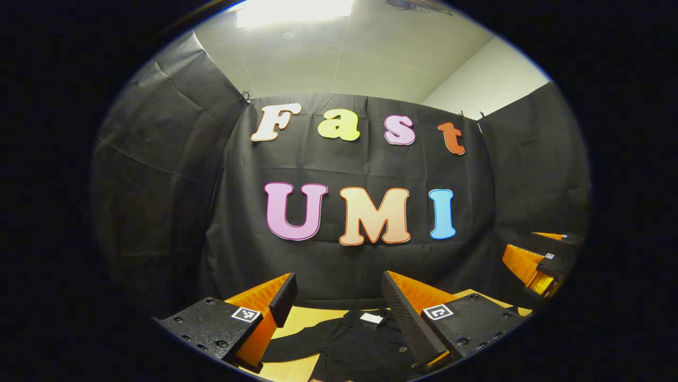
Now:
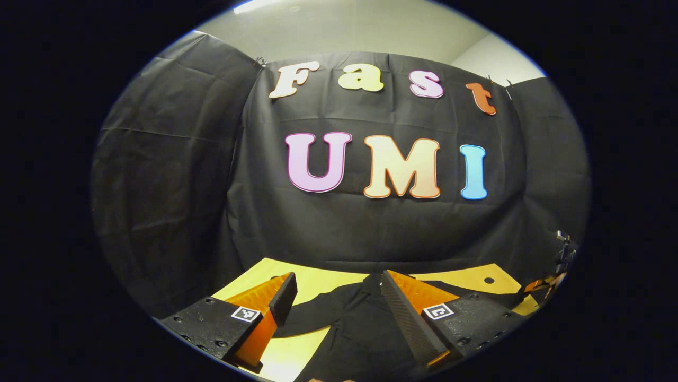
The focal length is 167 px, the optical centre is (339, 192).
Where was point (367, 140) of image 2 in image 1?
[342, 192]
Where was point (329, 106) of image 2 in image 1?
[308, 156]
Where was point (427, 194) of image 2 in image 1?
[398, 239]
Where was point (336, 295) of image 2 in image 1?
[320, 328]
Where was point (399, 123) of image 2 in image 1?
[372, 174]
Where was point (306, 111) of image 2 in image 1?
[286, 159]
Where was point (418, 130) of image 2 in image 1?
[389, 179]
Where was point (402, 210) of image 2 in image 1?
[375, 254]
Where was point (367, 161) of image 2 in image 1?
[342, 212]
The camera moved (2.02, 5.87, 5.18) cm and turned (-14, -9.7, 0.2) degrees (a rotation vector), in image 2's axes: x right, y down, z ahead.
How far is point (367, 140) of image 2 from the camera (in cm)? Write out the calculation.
Match in image 1: (342, 192)
Lens distortion: too large to triangulate
Depth by eye ≈ 65.2 cm
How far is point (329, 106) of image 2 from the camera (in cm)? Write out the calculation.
Match in image 1: (308, 156)
Lens distortion: too large to triangulate
Depth by eye ≈ 66.7 cm
